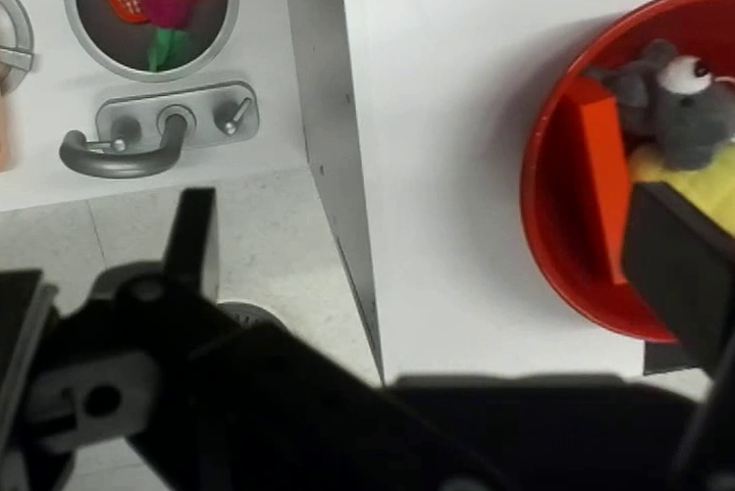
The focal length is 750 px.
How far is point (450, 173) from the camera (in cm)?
36.8
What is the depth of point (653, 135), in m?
0.32
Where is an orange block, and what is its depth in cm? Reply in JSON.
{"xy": [587, 107], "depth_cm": 30.4}
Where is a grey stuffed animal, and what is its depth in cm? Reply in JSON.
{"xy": [678, 107], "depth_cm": 31.0}
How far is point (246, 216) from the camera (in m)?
1.27
